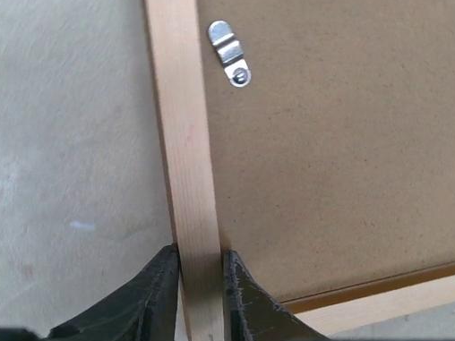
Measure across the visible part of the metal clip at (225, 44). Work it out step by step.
Physical size ≈ 2.3 cm
Opposite edges: (215, 21), (245, 85)
Size in pixels = √((245 − 215)² + (85 − 21)²) = 71 px
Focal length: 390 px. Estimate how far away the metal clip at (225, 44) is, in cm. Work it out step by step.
Depth = focal length × physical size / size in pixels = 390 × 2.3 / 71 = 12.6 cm
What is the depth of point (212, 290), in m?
0.15
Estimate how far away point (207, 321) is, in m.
0.15
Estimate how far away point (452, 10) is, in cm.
14.4
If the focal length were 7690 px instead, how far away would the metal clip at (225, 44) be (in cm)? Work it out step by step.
Depth = focal length × physical size / size in pixels = 7690 × 2.3 / 71 = 249.1 cm
